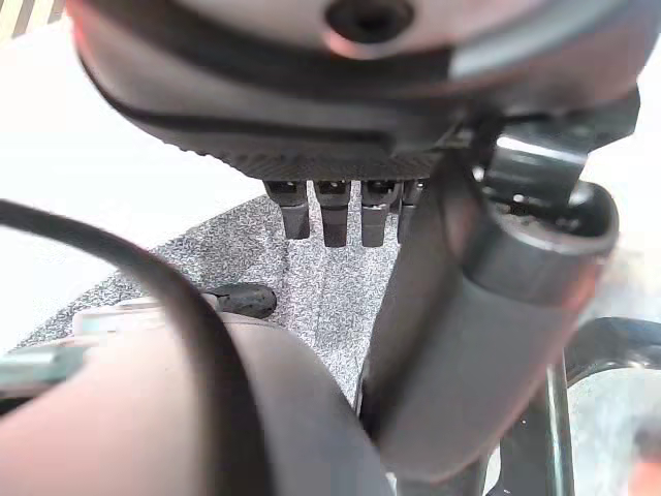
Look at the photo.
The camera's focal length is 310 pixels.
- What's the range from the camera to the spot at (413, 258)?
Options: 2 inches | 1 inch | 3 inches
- 3 inches
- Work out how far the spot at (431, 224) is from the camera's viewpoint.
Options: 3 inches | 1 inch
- 3 inches
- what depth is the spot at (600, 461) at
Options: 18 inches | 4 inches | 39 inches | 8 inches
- 18 inches
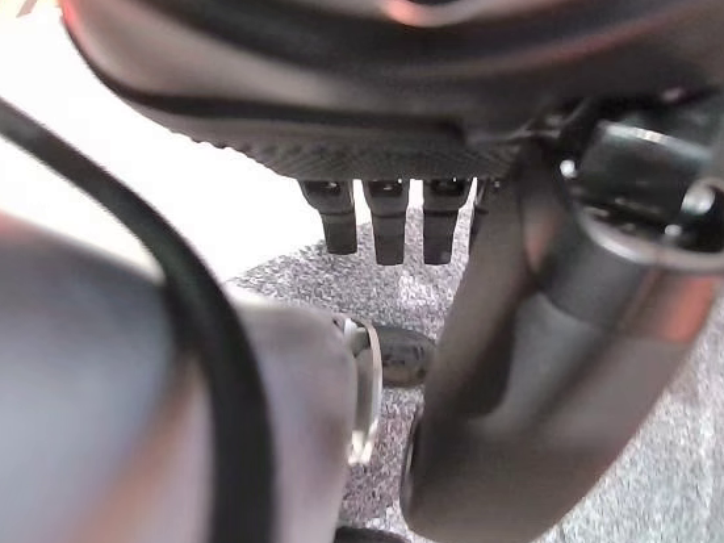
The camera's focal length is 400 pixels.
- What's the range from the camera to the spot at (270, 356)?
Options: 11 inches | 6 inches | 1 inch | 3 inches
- 6 inches
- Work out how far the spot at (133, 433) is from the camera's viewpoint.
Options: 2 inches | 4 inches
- 4 inches
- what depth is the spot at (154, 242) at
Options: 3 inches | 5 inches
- 5 inches
